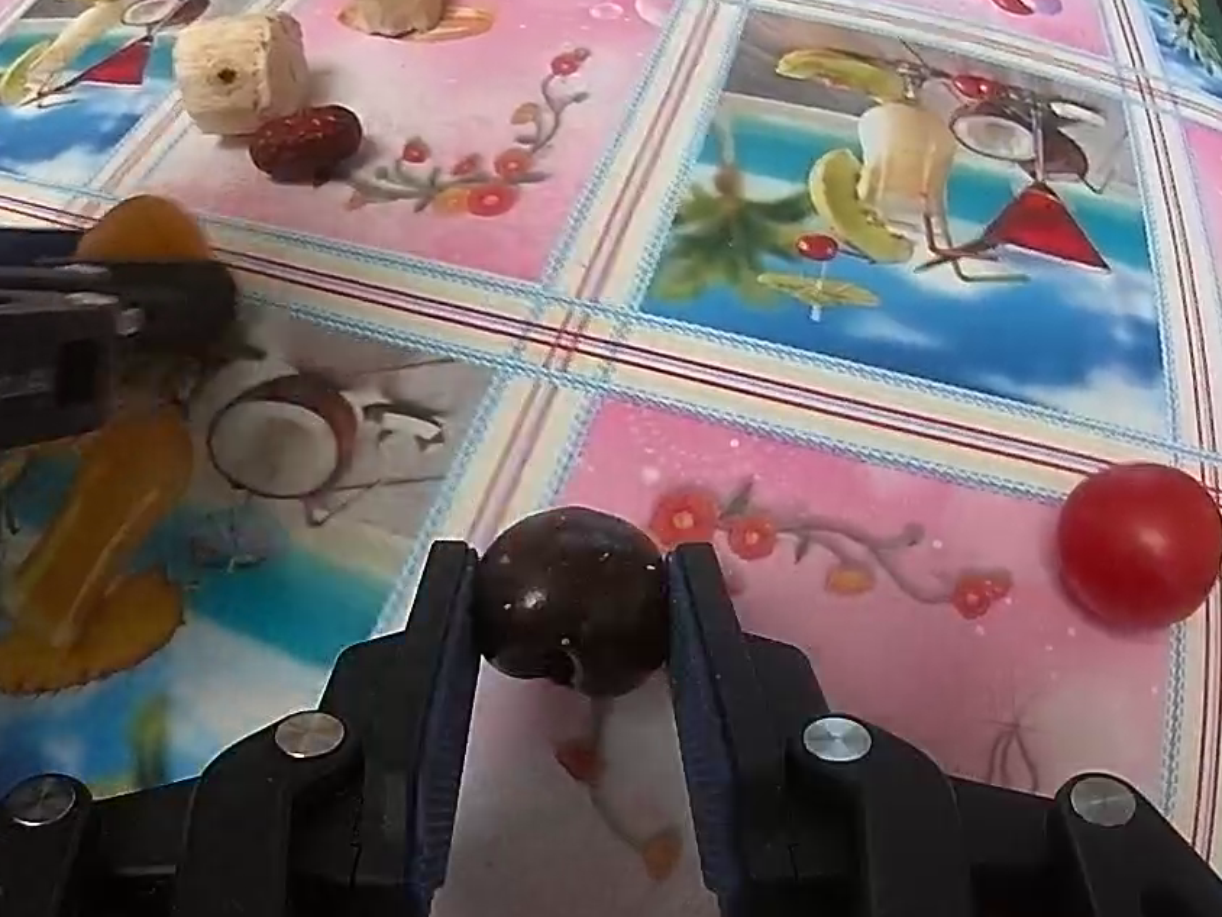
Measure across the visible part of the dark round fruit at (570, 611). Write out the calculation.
Physical span ≈ 2.4 cm
Edge pixels: (570, 507), (570, 685)
Span in the image = 685 - 507 = 178 px
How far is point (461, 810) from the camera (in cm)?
12.7
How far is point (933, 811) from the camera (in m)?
0.06
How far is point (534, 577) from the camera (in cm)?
10.8
